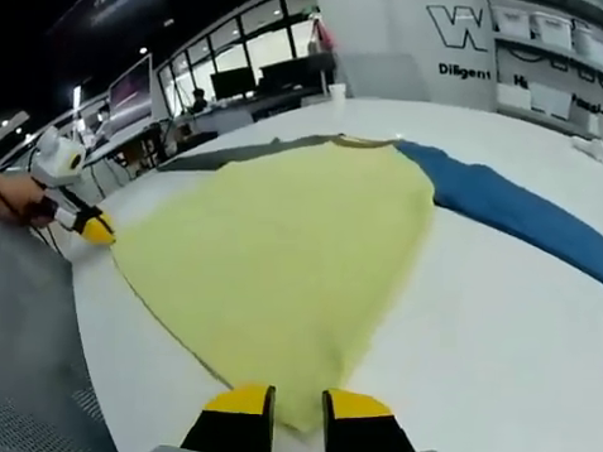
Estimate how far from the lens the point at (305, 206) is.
28.5 centimetres
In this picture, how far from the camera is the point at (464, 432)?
8.0 centimetres
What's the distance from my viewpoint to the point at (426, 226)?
21.4 centimetres
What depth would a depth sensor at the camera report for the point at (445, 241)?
19.9 centimetres
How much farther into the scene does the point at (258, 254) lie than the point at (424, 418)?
13.4 centimetres
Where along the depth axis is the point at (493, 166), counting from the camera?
32.3 centimetres
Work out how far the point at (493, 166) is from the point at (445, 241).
23.7 centimetres
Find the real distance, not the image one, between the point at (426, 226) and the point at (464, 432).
16.7 centimetres
